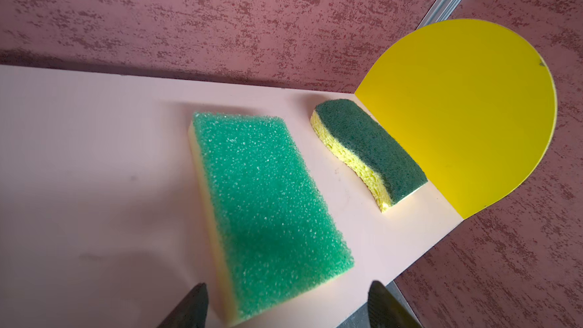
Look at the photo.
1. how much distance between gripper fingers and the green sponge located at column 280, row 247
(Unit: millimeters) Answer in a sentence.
The straight-line distance between the gripper tips and the green sponge located at column 280, row 247 is 23 millimetres.
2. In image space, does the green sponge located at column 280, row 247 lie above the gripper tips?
Yes.
